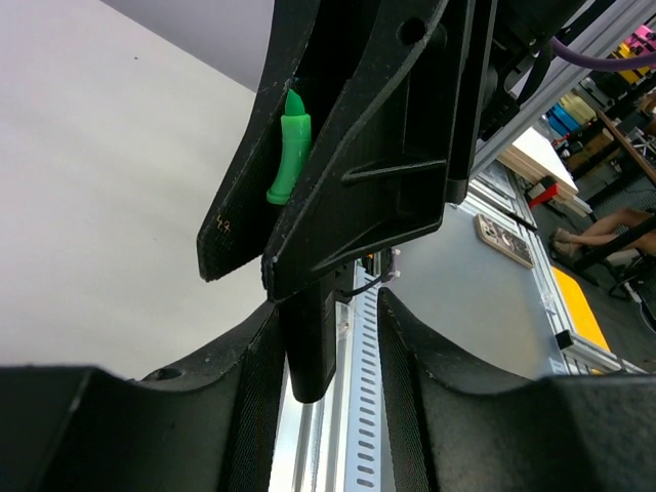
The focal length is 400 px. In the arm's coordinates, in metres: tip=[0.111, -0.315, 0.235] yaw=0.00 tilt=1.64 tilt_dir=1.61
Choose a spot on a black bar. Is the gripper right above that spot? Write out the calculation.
Black bar: pixel (308, 353)
Where the gripper would land: (329, 298)
Error right in the image: about -0.008 m
Error up in the image: about -0.025 m
Image right, in the arm's axes = (cos(yaw), sin(yaw)) = (cos(0.00), sin(0.00)) = (1.000, 0.000)
Image up, in the arm's axes = (-sin(yaw), cos(yaw)) = (0.000, 1.000)
Move = error right * image right + error up * image up = -0.008 * (1.000, 0.000) + (-0.025) * (0.000, 1.000) = (-0.008, -0.025) m
Target = tip + move = (0.111, -0.315) + (-0.008, -0.025) = (0.103, -0.340) m
Length of the move = sqrt((-0.008)^2 + (-0.025)^2) = 0.026 m
Lined up (within 0.02 m)? 0.026 >= 0.02, so no
